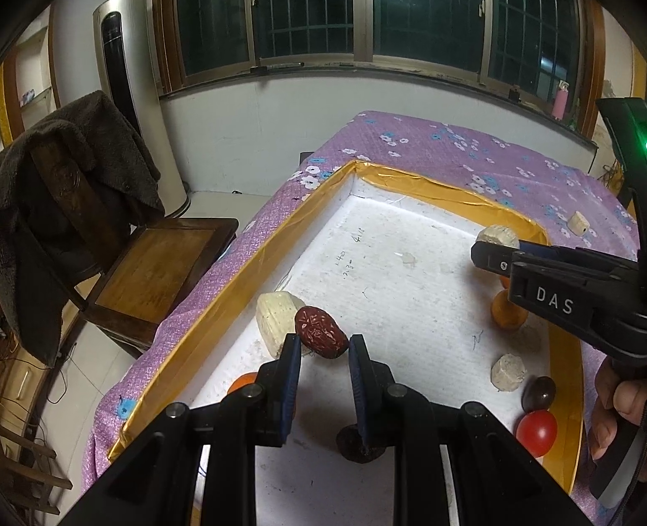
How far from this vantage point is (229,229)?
68.9 centimetres

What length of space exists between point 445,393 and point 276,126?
4.826ft

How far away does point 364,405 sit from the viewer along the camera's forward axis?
7.0 centimetres

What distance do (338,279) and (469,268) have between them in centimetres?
11.6

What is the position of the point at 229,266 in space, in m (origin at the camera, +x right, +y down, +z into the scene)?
(-0.072, 0.002, 0.191)

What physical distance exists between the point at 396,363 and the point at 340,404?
4.2cm

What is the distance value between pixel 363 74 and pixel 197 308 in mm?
1265

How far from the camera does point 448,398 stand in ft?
0.413

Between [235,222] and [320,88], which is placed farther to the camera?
[320,88]

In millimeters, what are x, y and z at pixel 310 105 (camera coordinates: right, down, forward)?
(-67, -816, 1158)

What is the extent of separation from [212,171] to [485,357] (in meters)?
1.865

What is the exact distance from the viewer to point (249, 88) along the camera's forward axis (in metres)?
1.145

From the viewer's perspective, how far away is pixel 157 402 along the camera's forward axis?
0.092 m

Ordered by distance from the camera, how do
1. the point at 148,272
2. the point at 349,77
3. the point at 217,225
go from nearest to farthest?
the point at 148,272
the point at 217,225
the point at 349,77

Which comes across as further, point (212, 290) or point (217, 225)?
point (217, 225)

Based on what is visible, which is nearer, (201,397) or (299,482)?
(299,482)

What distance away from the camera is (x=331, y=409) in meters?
0.124

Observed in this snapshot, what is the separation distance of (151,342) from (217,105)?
4.595ft

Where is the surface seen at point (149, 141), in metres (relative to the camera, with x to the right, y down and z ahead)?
(-1.046, -0.742, 1.173)

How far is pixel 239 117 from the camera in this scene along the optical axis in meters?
1.286

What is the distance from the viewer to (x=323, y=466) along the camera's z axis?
102mm

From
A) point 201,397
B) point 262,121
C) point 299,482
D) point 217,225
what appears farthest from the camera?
point 262,121

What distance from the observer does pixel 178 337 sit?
0.149 metres
